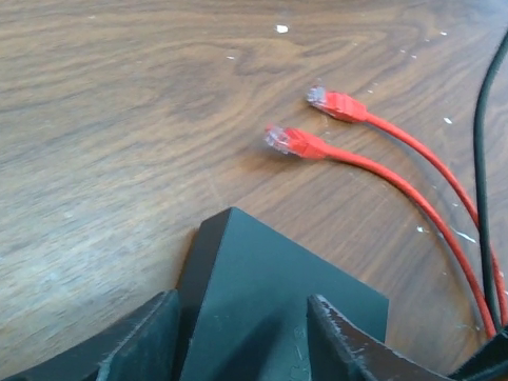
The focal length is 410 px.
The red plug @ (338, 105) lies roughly 15.9 cm from the fingertips.
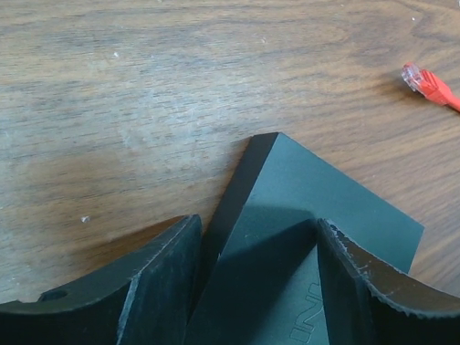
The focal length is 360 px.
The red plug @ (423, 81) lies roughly 13.7 cm from the fingertips.
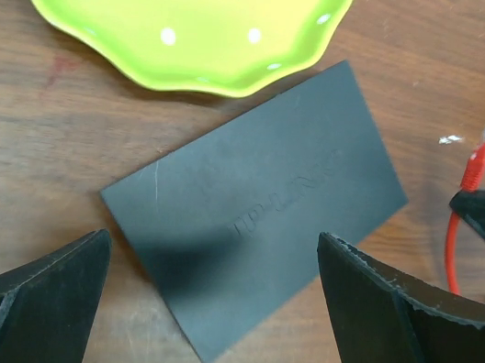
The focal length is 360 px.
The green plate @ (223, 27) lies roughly 12.1 cm from the fingertips.
